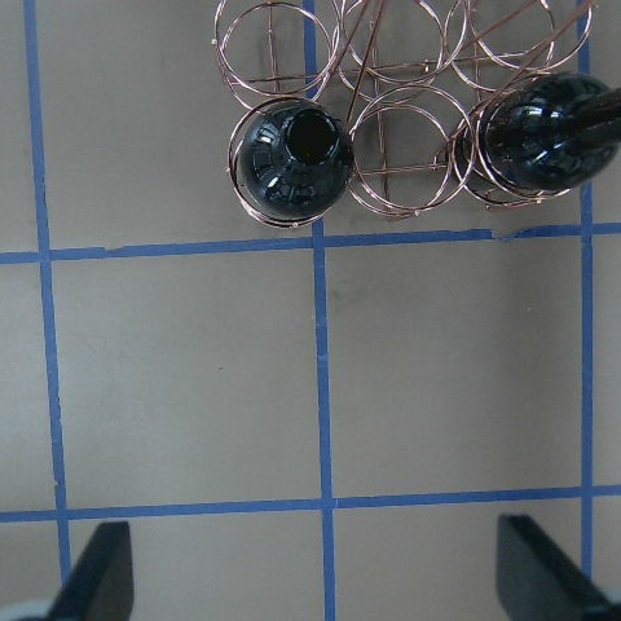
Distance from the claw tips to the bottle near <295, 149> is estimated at 176 mm.
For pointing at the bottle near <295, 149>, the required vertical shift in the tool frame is up.
